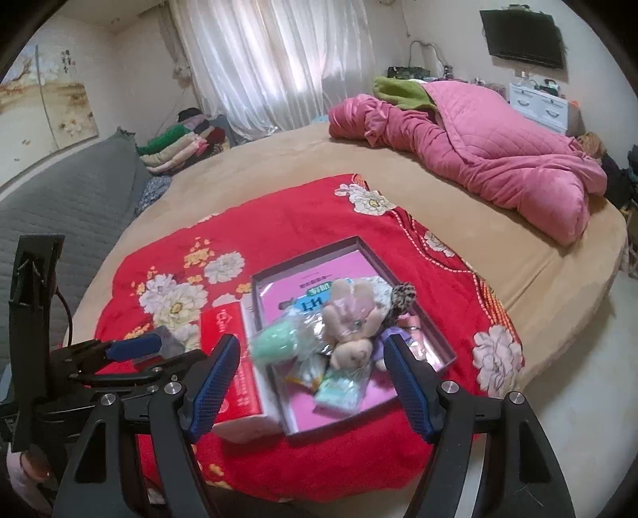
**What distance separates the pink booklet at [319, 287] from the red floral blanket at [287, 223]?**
Roughly 24.9 cm in a straight line.

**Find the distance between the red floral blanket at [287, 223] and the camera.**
I'd say 61.7 cm.

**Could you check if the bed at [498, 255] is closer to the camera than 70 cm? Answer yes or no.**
Yes

